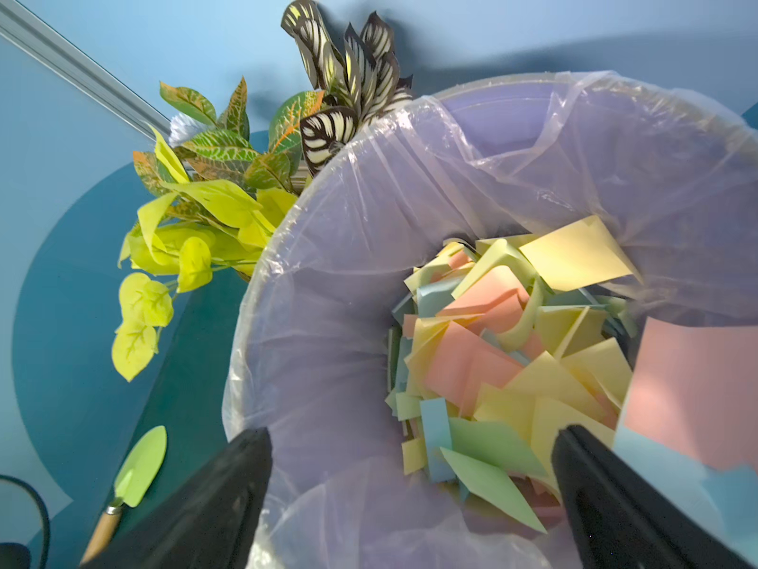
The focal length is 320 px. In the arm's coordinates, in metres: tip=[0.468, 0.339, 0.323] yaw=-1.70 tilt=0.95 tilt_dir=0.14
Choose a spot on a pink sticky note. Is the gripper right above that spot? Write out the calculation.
Pink sticky note: pixel (738, 408)
Going straight down, the gripper lands at: (478, 443)
Offset right in the image ≈ 0.105 m
Offset up in the image ≈ 0.014 m
Image right, in the arm's axes = (cos(yaw), sin(yaw)) = (cos(-1.70), sin(-1.70)) = (-0.129, -0.992)
Image up, in the arm's axes = (-sin(yaw), cos(yaw)) = (0.992, -0.129)
Move = offset right × image right + offset up × image up = 0.105 × (-0.129, -0.992) + 0.014 × (0.992, -0.129) = (0.000, -0.106) m
Goal = tip + move = (0.468, 0.339) + (0.000, -0.106) = (0.468, 0.233) m
Length of the move = √(0.000² + (-0.106)²) = 0.106 m
Lined up (within 0.02 m)? 0.106 ≥ 0.02, so no
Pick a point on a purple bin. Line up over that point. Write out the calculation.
Purple bin: pixel (345, 247)
Going straight down, the gripper lands at: (478, 443)
Offset right in the image ≈ -0.068 m
Offset up in the image ≈ 0.110 m
Image right, in the arm's axes = (cos(yaw), sin(yaw)) = (cos(-1.70), sin(-1.70)) = (-0.129, -0.992)
Image up, in the arm's axes = (-sin(yaw), cos(yaw)) = (0.992, -0.129)
Move = offset right × image right + offset up × image up = -0.068 × (-0.129, -0.992) + 0.110 × (0.992, -0.129) = (0.118, 0.053) m
Goal = tip + move = (0.468, 0.339) + (0.118, 0.053) = (0.586, 0.392) m
Length of the move = √(0.118² + 0.053²) = 0.129 m
Lined up to begin with (within 0.02 m)? 0.129 ≥ 0.02, so no
